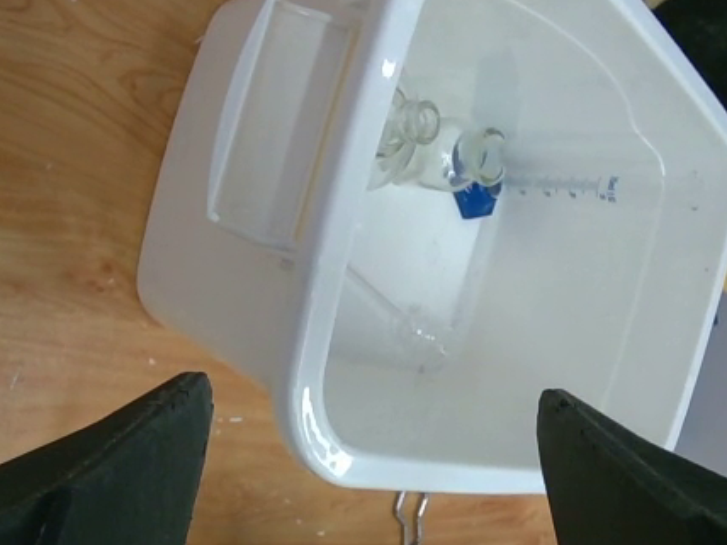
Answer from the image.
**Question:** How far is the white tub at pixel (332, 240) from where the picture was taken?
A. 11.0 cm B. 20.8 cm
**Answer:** B

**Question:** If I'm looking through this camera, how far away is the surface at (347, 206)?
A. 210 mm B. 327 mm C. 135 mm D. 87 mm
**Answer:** A

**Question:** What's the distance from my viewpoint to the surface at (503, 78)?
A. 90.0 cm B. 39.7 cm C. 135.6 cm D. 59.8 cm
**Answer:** B

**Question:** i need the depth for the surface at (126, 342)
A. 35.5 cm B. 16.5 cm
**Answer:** A

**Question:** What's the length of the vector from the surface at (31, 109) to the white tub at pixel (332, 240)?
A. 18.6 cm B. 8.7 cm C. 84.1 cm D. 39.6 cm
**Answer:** A

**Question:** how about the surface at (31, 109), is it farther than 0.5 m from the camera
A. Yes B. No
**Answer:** B

